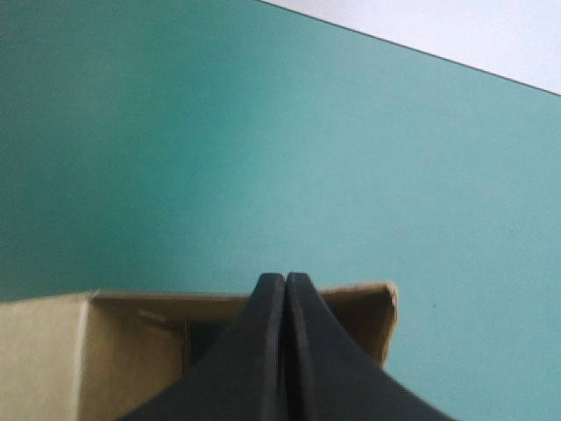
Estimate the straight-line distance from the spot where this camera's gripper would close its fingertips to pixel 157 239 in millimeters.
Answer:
229

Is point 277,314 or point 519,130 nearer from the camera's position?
point 277,314

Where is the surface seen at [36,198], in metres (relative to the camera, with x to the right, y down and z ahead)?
(-0.188, 0.007, 0.338)

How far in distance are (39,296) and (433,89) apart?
14.03 inches

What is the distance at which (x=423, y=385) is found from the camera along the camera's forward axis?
30.7 cm

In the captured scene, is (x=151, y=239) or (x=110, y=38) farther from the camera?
(x=110, y=38)

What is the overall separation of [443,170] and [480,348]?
0.14 m

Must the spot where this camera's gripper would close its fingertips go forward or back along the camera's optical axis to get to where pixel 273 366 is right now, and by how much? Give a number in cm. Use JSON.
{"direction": "back", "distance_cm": 4.7}

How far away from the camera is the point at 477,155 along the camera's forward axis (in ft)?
1.20

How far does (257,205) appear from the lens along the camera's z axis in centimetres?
34.4

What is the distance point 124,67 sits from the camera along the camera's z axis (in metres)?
0.38

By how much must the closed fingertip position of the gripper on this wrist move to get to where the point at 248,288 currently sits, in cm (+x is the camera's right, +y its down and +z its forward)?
(-2.4, 4.2, 20.0)

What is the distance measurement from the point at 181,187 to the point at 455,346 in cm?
23.7

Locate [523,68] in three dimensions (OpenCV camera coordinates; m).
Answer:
(0.220, -0.109, 0.394)

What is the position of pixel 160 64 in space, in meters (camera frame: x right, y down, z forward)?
(-0.104, -0.110, 0.382)

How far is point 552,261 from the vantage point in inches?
13.36

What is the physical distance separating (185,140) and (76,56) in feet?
0.41

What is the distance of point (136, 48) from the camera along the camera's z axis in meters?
0.39

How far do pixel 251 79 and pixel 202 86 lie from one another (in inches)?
1.67

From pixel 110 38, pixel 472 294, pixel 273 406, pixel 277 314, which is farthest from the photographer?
pixel 110 38

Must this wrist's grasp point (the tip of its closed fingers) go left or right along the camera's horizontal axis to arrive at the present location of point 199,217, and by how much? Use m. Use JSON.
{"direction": "left", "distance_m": 0.064}

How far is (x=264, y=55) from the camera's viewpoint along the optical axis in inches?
15.34

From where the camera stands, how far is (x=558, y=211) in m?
0.35

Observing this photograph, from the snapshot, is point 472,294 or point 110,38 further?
point 110,38

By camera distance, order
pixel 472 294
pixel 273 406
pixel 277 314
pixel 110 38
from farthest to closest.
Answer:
pixel 110 38
pixel 472 294
pixel 277 314
pixel 273 406

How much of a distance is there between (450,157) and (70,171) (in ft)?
1.02

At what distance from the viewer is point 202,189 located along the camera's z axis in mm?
347
